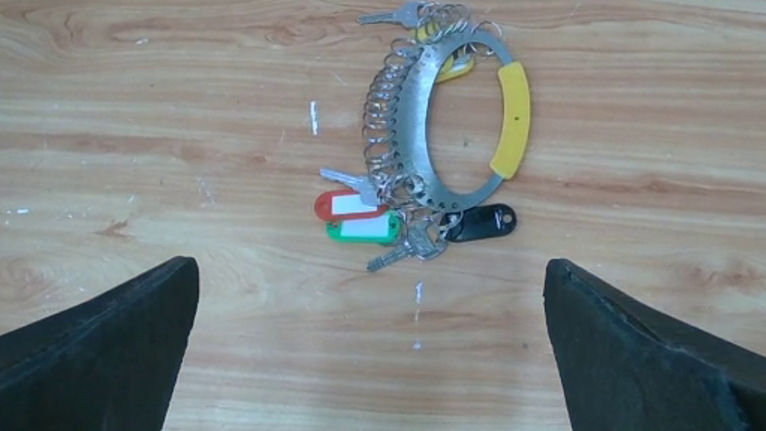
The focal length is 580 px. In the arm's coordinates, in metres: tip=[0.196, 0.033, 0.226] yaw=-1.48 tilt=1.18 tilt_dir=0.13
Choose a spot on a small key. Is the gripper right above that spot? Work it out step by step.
Small key: at (359, 184)
Where the gripper would land: (418, 338)
Offset right in the image ≈ -0.038 m
Offset up in the image ≈ 0.100 m
Image right, in the arm's axes = (cos(yaw), sin(yaw)) = (cos(-1.48), sin(-1.48)) = (0.091, -0.996)
Image up, in the arm's axes = (-sin(yaw), cos(yaw)) = (0.996, 0.091)
Move = offset right × image right + offset up × image up = -0.038 × (0.091, -0.996) + 0.100 × (0.996, 0.091) = (0.096, 0.047) m
New position = tip + move = (0.196, 0.033) + (0.096, 0.047) = (0.292, 0.080) m
Length of the move = √(0.096² + 0.047²) = 0.107 m
Lined up (within 0.02 m)? 0.107 ≥ 0.02, so no
